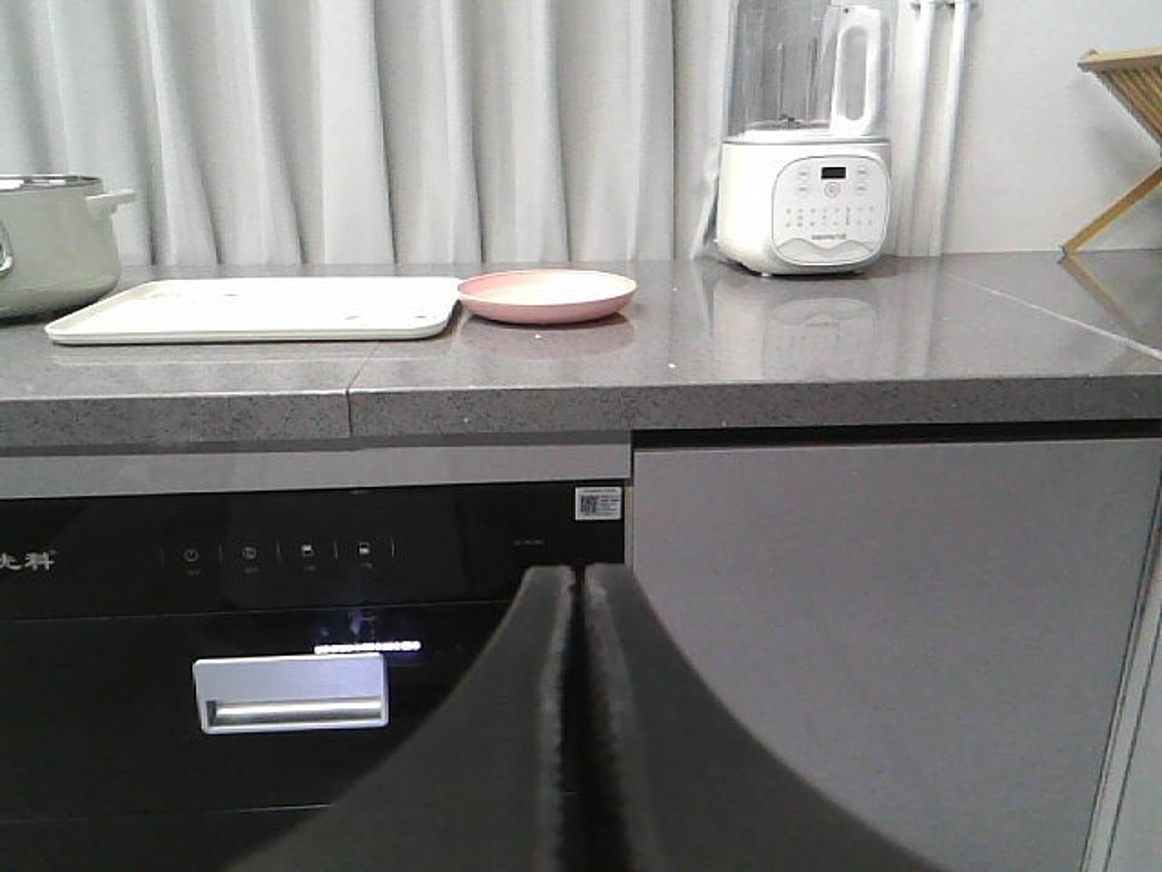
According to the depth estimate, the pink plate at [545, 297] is 1027 millimetres from the camera.
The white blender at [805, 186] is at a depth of 1106 millimetres.
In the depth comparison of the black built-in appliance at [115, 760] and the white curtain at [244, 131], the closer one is the black built-in appliance.
